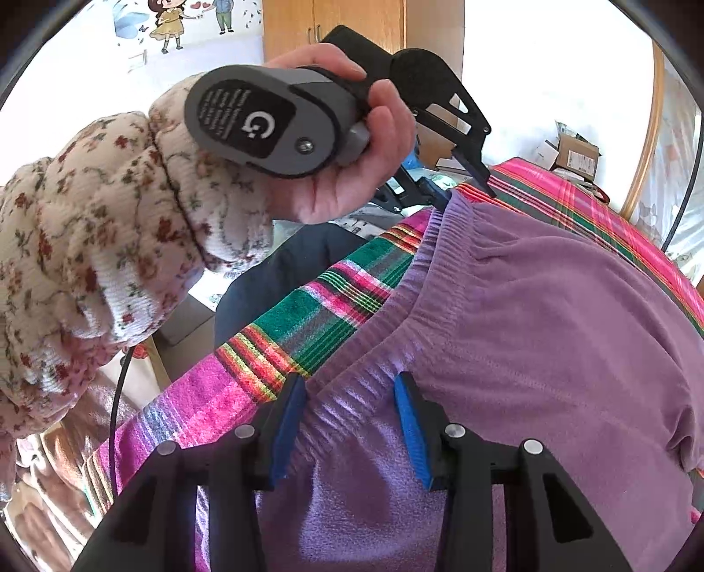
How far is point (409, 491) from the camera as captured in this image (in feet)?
0.338

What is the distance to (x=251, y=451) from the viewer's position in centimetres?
8.1

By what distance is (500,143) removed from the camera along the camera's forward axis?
1.117 meters

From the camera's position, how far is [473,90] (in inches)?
39.22

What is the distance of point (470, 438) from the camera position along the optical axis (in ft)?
0.269

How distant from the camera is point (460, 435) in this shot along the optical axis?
0.085 m

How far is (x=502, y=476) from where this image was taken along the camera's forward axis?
0.069 metres

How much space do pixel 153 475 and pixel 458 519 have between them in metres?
0.093

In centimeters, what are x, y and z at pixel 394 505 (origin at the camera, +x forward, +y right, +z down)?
(10.0, 2.1, 9.1)

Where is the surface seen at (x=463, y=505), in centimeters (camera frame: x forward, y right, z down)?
(5.4, 3.1, 5.3)

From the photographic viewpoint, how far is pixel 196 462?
73mm

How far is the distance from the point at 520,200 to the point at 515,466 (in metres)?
0.326

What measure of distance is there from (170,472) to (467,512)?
0.090 m

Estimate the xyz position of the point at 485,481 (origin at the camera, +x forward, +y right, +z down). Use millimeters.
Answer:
(61, 40, 51)

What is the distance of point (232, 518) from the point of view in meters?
0.049

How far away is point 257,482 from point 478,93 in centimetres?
168.0
